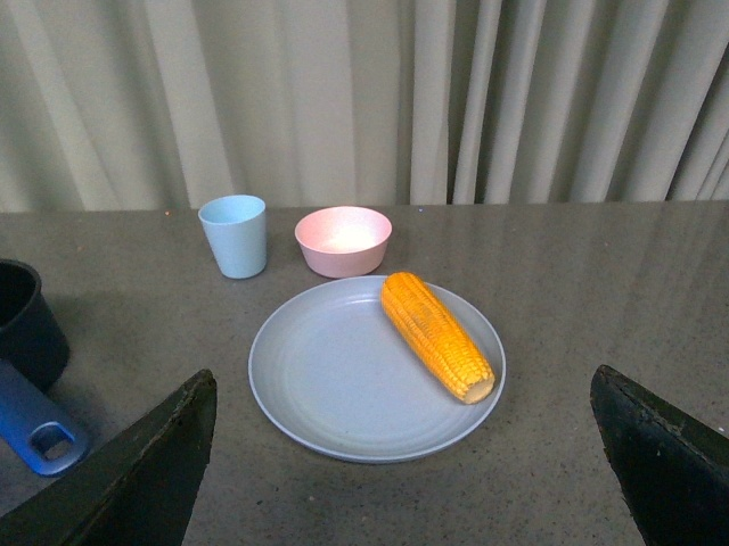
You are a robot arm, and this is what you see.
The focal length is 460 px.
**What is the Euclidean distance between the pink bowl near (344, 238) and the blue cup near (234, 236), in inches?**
Approx. 6.1in

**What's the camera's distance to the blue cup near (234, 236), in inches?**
Approx. 20.2in

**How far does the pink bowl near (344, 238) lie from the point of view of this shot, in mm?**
Approx. 611mm

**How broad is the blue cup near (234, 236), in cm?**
Approx. 6.6cm

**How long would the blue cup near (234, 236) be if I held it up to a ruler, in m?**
Approx. 0.106m

